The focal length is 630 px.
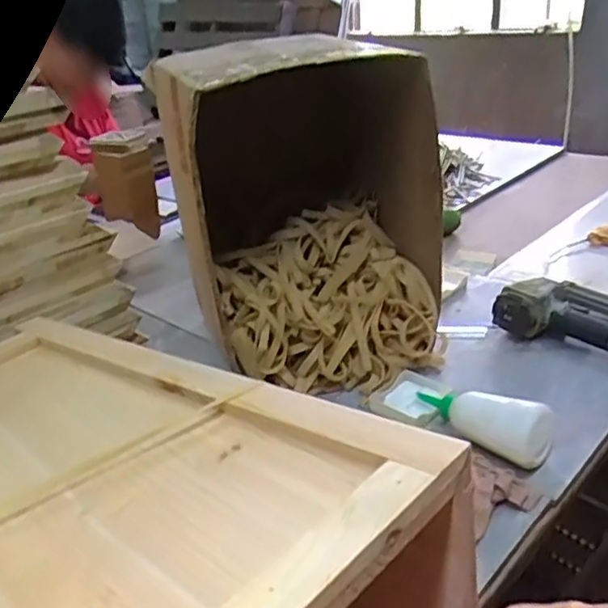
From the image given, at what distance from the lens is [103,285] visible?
2.340 ft

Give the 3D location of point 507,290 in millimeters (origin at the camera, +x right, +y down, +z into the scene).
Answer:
(268, -18, 835)

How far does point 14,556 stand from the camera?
30.8cm

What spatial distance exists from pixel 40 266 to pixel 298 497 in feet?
1.547

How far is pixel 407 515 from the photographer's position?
27.9 centimetres

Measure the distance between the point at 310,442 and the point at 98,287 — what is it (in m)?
0.450

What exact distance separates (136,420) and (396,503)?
0.198 metres

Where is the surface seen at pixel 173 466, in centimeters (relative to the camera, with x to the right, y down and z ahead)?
(-7.2, 9.0, 35.2)

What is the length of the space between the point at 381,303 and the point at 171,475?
47.9 centimetres

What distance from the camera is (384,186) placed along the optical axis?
81.8 cm

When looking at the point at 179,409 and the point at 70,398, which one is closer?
the point at 179,409

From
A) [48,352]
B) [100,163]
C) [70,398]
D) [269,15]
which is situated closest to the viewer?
[70,398]

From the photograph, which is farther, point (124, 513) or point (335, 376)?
point (335, 376)

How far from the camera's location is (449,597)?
13.22 inches

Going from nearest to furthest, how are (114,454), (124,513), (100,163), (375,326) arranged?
(124,513), (114,454), (375,326), (100,163)

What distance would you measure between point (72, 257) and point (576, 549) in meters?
1.040

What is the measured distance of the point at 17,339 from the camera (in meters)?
0.566

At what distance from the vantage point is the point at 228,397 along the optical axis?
0.389 metres

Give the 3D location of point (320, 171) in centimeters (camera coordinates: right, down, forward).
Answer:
(2.3, -18.2, 87.5)

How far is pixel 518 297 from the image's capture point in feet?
2.721

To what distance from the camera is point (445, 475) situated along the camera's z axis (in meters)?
0.293

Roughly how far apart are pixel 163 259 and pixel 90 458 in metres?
0.815
